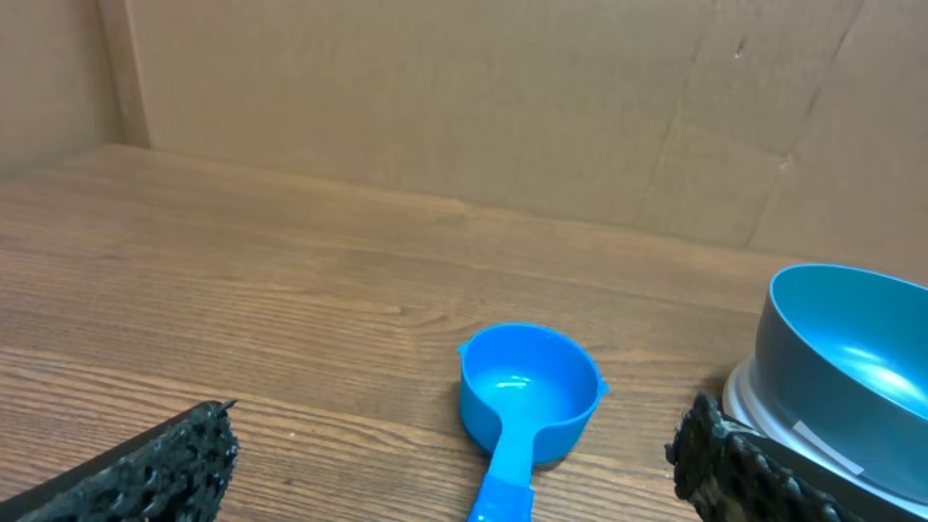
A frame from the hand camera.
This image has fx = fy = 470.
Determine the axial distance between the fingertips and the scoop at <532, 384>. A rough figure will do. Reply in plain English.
The approach depth from the fingertips to the scoop at <532, 384> is about 19cm.
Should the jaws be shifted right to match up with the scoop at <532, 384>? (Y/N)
Y.
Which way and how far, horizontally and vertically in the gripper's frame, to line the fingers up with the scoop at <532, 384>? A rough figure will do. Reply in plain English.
In the gripper's frame, pointing the fingers straight at the scoop at <532, 384> calls for a shift of 5cm right and 15cm down.
